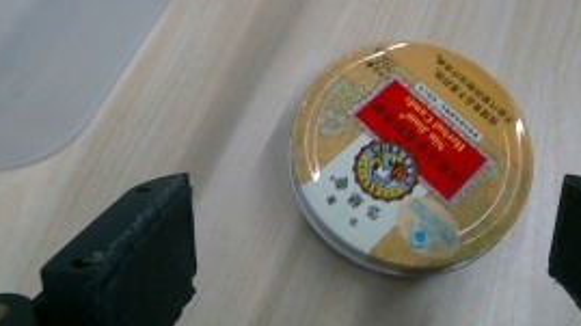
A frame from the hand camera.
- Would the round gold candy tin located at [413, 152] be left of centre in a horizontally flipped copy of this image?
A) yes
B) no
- A
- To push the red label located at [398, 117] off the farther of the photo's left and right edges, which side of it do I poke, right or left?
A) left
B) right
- B
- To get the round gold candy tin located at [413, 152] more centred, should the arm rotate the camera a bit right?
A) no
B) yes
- B
